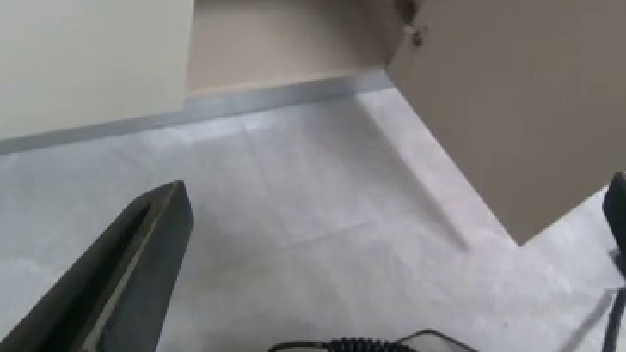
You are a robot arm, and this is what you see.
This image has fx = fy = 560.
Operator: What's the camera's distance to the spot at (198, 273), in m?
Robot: Approximately 0.850 metres
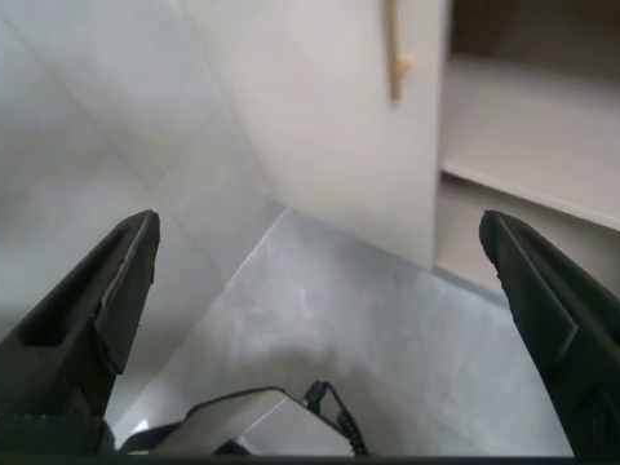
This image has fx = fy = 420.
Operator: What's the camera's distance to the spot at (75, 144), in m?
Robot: Approximately 0.611 metres
